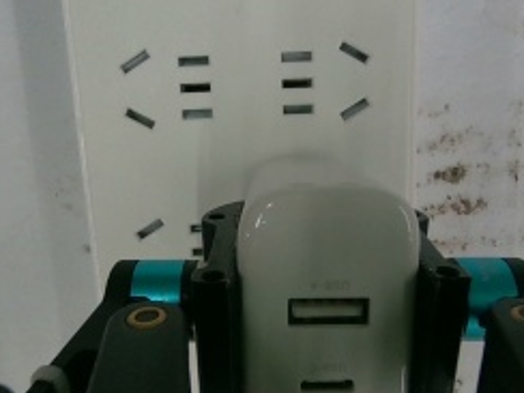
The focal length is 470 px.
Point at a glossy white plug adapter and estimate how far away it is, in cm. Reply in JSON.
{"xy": [329, 233], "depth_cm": 7.7}
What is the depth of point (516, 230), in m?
0.155
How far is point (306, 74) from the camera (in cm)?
11.6
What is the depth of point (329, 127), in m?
0.119
